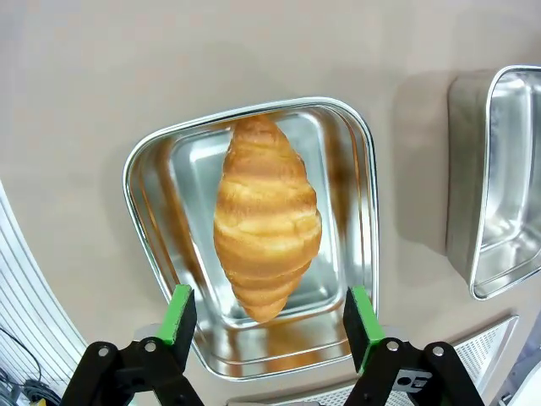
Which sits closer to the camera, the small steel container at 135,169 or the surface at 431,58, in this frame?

The small steel container at 135,169 is closest.

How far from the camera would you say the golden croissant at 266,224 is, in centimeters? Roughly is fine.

Estimated at 17 cm.

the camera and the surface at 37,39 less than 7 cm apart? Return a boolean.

False

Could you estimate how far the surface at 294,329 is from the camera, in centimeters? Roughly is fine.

Roughly 23 cm.

